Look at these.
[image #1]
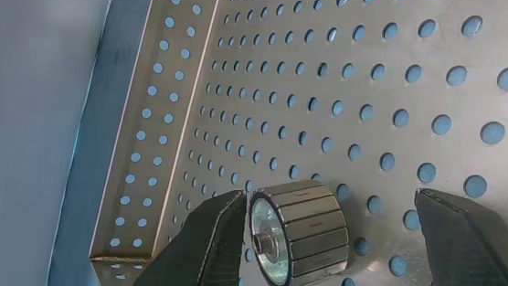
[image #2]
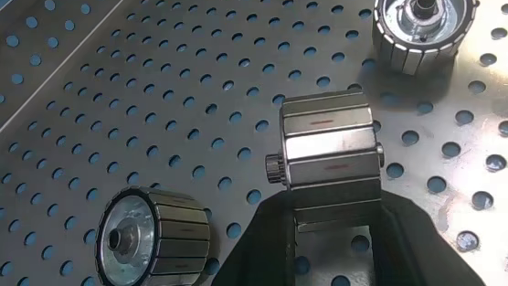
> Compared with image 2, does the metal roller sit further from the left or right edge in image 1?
left
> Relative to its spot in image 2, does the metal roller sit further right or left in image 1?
right
